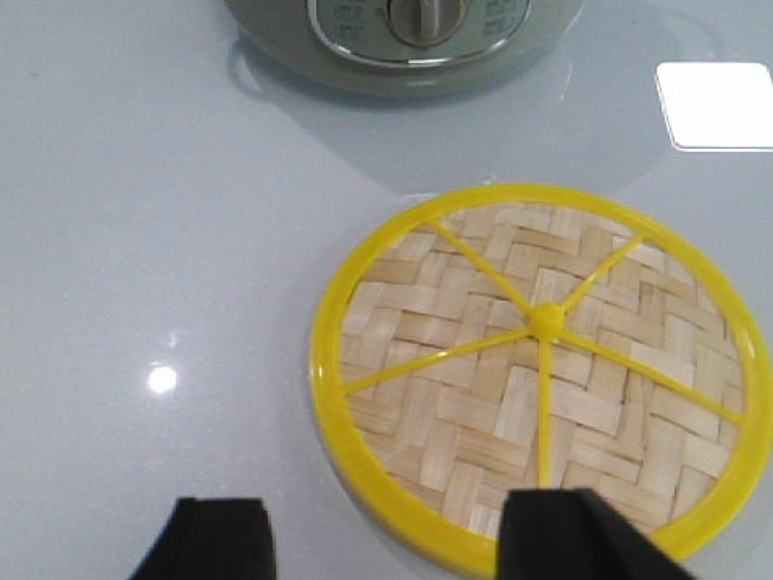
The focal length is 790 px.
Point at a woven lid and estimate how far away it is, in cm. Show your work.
Position in the image: (518, 335)
Endpoints: (315, 403), (763, 350)
Size in pixels = √((763 − 315)² + (403 − 350)²) = 451 px
Real size ≈ 21.9 cm
Distance = focal length × real size / size in pixels = 790 × 21.9 / 451 = 38.4 cm
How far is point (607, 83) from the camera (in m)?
0.518
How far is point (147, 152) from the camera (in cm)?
48.3
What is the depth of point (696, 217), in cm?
46.0
